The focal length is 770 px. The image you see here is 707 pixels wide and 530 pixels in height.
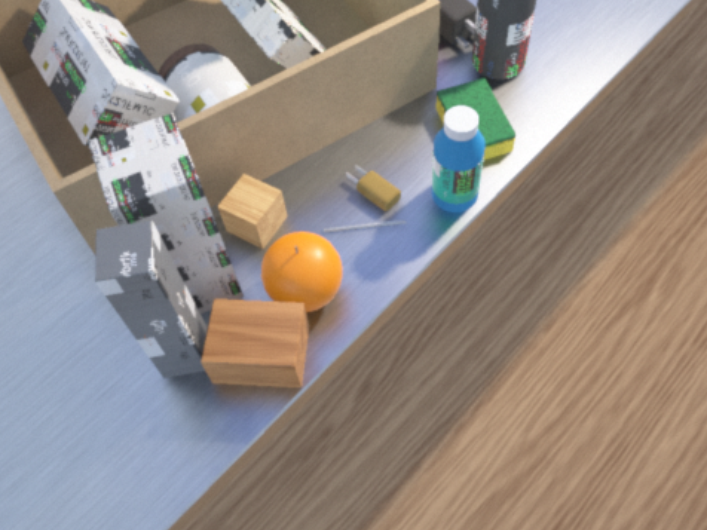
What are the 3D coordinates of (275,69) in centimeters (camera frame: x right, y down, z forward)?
(-8.8, -22.3, 87.4)

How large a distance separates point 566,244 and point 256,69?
839 mm

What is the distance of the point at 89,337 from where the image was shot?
719mm

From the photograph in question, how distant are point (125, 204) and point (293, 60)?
12.15 inches

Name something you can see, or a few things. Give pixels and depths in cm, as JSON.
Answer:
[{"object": "jar", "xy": [505, 3], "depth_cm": 75.2}, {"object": "cube", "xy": [253, 211], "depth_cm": 72.6}, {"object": "block", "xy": [256, 343], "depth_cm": 65.2}, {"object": "charger", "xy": [456, 18], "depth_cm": 84.8}]

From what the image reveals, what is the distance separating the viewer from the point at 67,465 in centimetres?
66.0

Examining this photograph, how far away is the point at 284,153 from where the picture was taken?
30.98 inches

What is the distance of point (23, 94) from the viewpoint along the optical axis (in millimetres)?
876

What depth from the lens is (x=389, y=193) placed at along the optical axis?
759 millimetres

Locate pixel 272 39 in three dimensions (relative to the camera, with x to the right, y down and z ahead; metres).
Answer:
(-0.082, -0.230, 0.782)

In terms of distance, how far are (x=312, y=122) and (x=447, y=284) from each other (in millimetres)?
753

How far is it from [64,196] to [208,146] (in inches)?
5.25

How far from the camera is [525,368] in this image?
4.511ft

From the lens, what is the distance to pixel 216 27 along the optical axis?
2.998 ft

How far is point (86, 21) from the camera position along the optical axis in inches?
31.05
